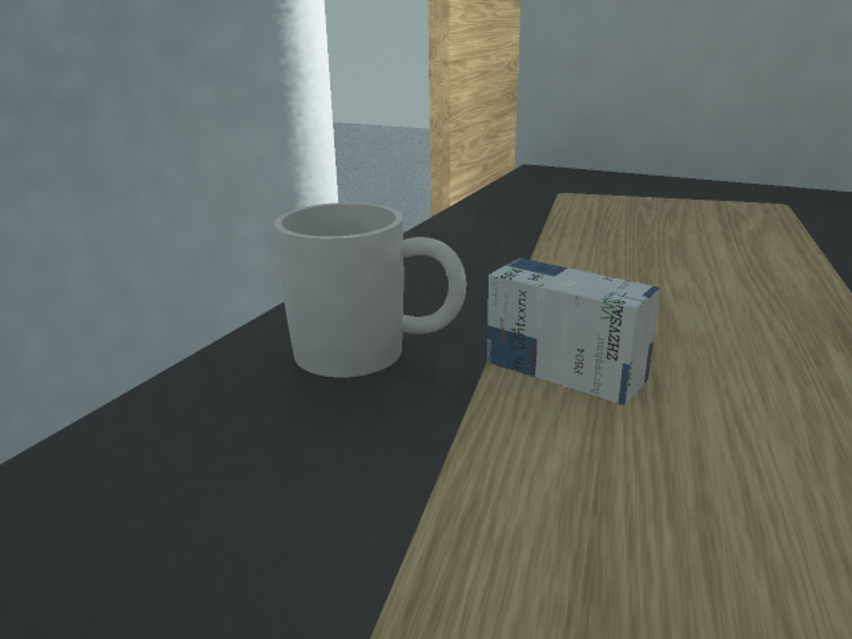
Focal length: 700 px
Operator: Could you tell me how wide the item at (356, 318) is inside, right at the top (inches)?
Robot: 2.5
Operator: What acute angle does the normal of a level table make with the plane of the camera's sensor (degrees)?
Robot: 24
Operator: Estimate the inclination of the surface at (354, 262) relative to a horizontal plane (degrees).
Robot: 89
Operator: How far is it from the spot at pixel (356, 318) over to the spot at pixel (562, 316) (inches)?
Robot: 4.3
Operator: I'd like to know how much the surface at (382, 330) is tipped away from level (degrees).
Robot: 87
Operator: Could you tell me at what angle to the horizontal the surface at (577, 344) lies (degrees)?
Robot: 90
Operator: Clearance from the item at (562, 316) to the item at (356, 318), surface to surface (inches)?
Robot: 0.5
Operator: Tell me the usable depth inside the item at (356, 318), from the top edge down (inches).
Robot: 3.1
